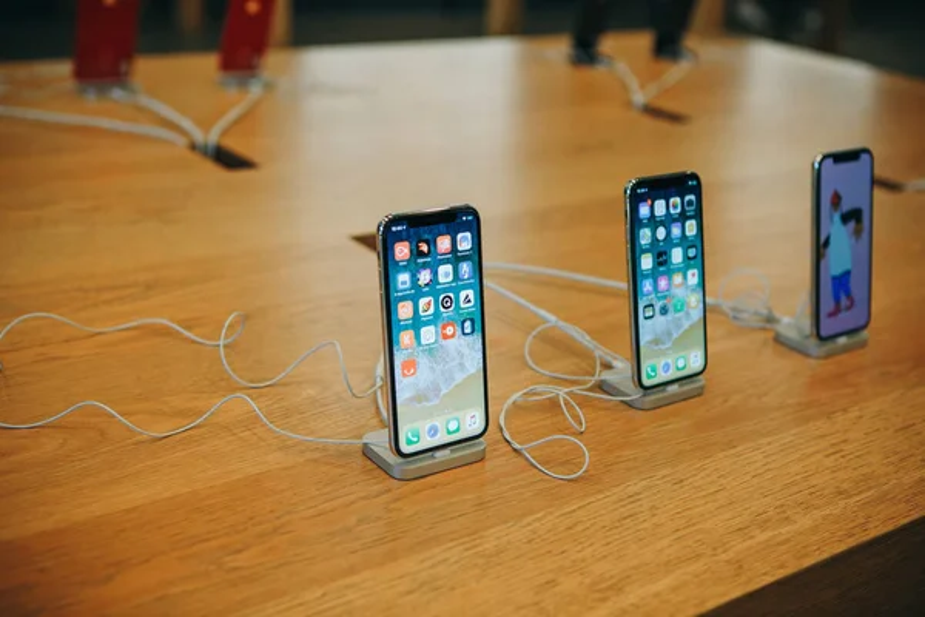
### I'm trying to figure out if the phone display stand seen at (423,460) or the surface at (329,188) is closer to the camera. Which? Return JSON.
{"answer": "phone display stand seen at (423,460)"}

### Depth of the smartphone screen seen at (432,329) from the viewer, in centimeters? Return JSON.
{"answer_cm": 113.0}

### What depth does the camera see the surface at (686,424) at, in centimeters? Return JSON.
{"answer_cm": 121.6}

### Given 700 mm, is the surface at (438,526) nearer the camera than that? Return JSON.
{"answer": false}

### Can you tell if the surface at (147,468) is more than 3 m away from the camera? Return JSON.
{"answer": false}

